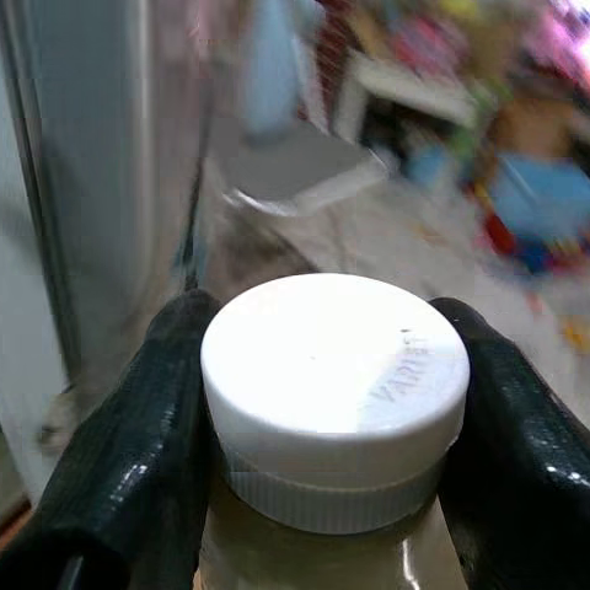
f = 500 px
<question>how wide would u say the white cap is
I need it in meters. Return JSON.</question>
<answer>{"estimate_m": 0.032}</answer>
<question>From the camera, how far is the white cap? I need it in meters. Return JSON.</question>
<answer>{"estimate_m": 0.064}</answer>
